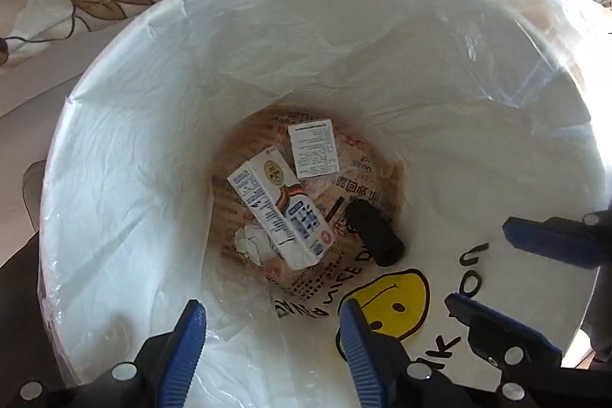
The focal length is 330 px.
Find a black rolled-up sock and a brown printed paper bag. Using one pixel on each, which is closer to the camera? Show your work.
Black rolled-up sock: at (374, 238), depth ≈ 33.3 cm
Brown printed paper bag: at (364, 172), depth ≈ 36.7 cm
Comparison: 33.3 < 36.7
Answer: black rolled-up sock
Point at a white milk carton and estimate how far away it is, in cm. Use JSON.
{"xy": [280, 213], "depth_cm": 32.7}
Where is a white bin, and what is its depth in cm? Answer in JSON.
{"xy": [143, 95], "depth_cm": 10.5}
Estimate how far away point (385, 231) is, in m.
0.329
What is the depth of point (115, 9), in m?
0.087
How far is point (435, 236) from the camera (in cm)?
26.6
